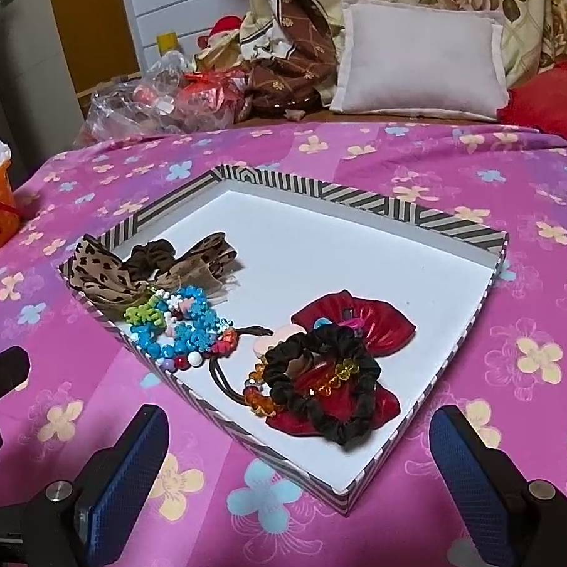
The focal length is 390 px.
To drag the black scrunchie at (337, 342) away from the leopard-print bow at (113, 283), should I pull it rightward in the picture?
Yes
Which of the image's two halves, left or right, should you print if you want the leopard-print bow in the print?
Left
